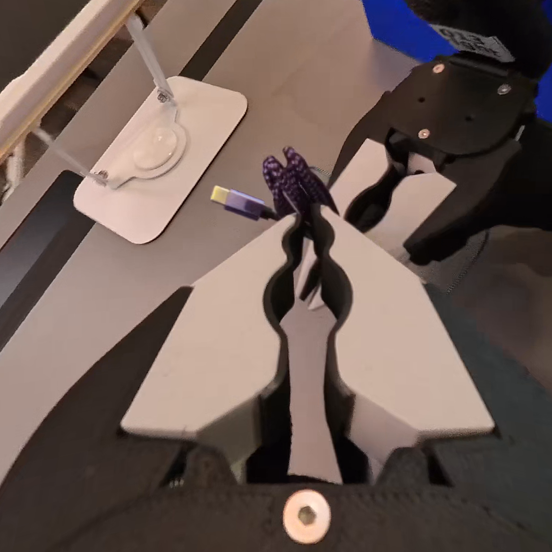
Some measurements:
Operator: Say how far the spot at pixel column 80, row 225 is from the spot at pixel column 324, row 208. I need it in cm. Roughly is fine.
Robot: 46 cm
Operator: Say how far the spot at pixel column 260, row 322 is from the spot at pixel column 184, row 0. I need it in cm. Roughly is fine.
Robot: 70 cm
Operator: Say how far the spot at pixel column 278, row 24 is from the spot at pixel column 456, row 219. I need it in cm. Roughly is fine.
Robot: 47 cm
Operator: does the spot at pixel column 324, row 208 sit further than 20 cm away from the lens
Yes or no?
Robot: no
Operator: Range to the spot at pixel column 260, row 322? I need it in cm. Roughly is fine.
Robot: 9 cm
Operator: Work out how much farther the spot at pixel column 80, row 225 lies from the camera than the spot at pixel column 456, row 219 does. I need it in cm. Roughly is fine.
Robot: 33 cm
